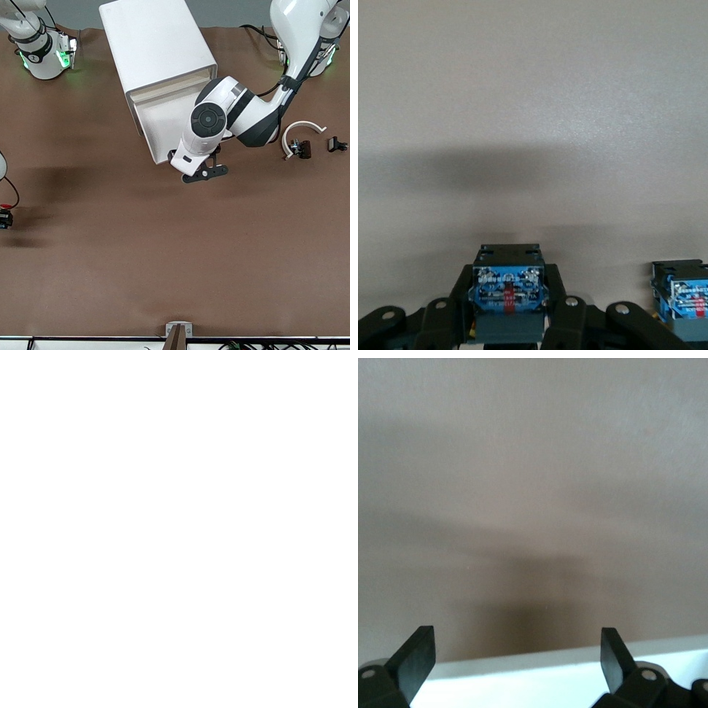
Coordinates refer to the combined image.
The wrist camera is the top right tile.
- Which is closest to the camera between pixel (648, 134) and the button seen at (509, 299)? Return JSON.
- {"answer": "button seen at (509, 299)"}
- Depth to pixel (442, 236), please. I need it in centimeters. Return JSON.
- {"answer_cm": 18.9}
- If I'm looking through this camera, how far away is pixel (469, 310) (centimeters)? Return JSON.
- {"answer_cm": 13.1}
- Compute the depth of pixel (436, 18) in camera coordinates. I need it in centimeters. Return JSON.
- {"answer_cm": 17.5}
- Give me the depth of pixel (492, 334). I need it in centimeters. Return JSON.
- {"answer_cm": 12.8}
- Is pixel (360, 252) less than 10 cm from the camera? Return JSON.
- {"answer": false}
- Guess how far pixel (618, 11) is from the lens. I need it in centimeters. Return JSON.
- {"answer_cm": 17.3}
